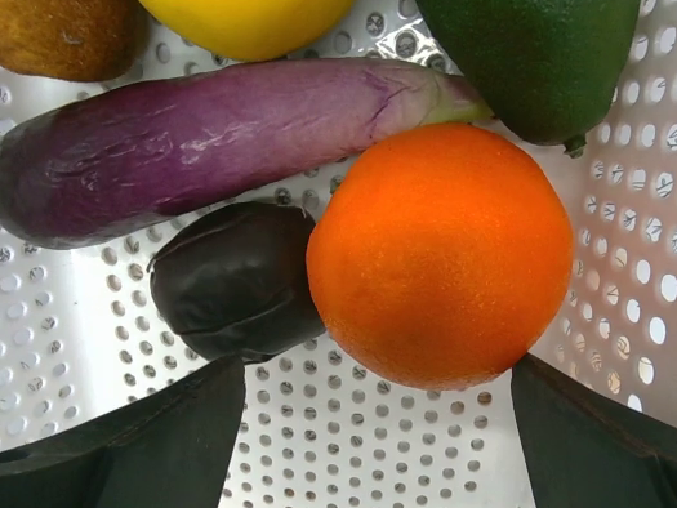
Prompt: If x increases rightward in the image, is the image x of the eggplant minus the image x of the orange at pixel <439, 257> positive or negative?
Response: negative

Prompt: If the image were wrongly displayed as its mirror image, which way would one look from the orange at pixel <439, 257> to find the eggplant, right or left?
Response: right

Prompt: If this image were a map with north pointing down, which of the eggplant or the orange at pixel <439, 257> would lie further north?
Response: the orange

